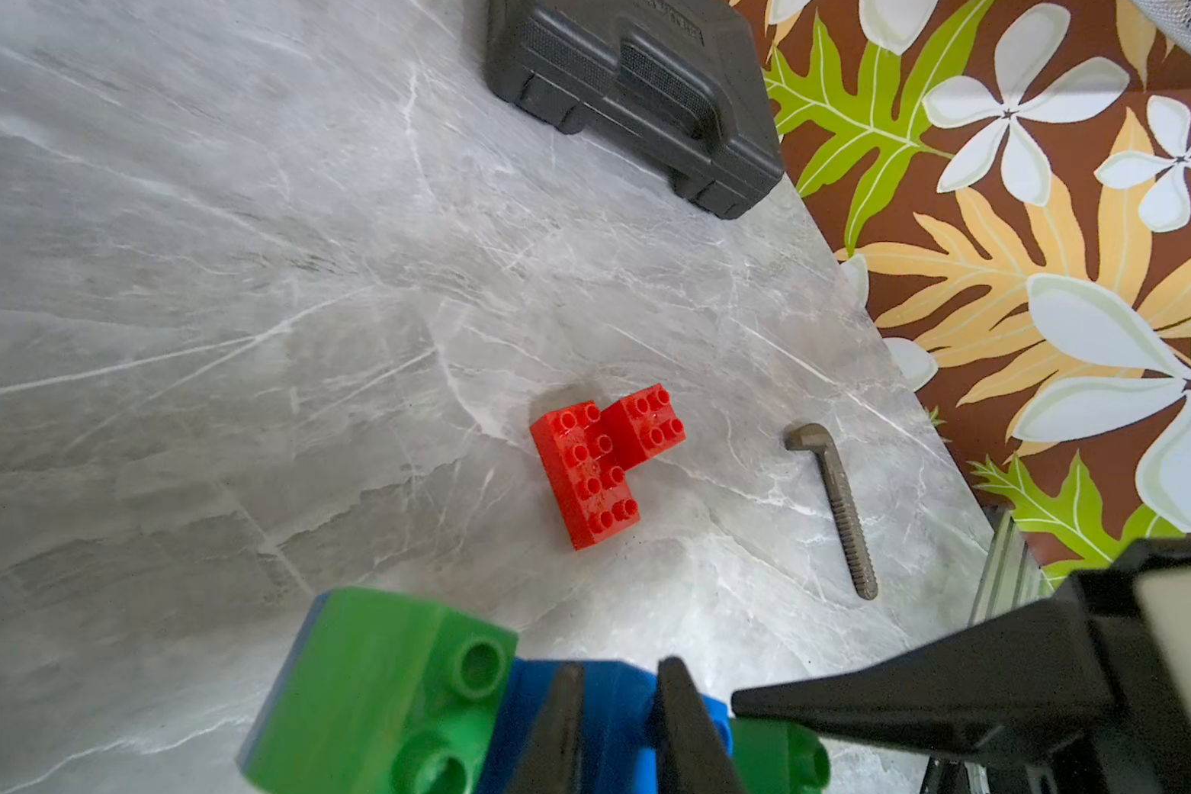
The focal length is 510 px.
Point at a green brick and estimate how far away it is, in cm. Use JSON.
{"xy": [373, 728], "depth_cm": 8.2}
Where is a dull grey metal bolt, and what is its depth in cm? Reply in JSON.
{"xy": [805, 438], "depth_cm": 38.6}
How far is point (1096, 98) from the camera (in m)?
0.430
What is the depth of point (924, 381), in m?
0.598
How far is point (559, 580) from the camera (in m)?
0.246
